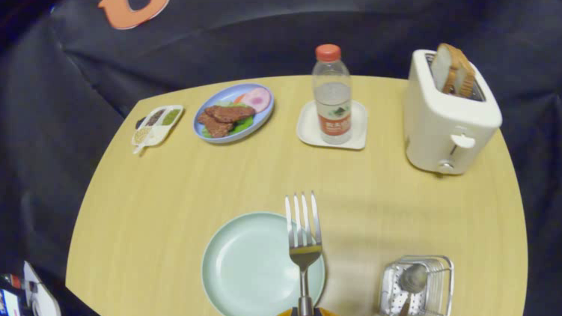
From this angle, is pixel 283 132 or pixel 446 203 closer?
pixel 446 203

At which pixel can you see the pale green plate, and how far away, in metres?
(245, 268), 0.342 metres

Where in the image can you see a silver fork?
[303, 234]

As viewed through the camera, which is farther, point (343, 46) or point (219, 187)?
point (343, 46)

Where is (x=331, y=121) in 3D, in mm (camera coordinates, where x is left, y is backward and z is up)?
(-82, -401, 73)

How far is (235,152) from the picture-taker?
51.6 cm

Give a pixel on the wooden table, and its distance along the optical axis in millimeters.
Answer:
[148, 231], 437 millimeters

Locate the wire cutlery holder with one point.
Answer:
(417, 290)

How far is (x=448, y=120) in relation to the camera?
266 millimetres

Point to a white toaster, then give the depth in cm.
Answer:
[448, 114], 26.3 cm

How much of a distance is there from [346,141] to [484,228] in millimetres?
324

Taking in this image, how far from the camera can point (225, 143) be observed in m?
0.541

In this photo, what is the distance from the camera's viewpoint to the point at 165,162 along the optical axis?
1.826ft

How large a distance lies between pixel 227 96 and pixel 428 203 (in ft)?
1.808

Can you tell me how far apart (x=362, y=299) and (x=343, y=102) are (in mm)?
343

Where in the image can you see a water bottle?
(331, 92)

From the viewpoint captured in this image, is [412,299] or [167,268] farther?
[167,268]

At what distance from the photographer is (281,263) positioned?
1.099ft

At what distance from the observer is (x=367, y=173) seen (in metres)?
0.413

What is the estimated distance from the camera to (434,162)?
1.147 feet

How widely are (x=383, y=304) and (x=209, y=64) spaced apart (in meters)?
0.882

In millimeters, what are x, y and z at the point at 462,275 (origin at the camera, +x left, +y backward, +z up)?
(-280, -248, -195)

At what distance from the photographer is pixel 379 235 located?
0.333 meters
